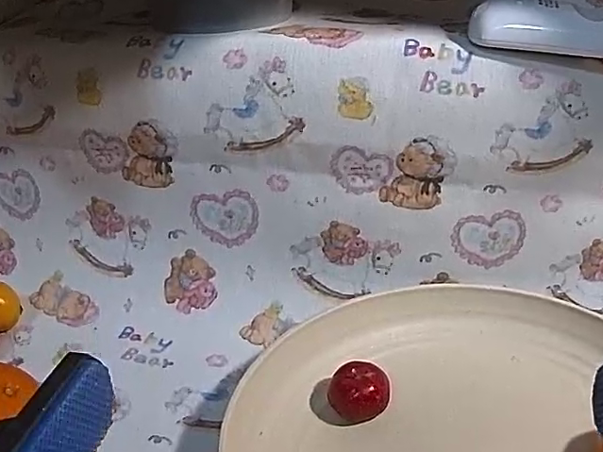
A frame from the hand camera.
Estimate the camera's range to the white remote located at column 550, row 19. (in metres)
0.236 m
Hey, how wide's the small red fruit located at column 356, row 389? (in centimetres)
2.6 cm
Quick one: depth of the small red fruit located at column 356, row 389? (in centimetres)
22.7 cm
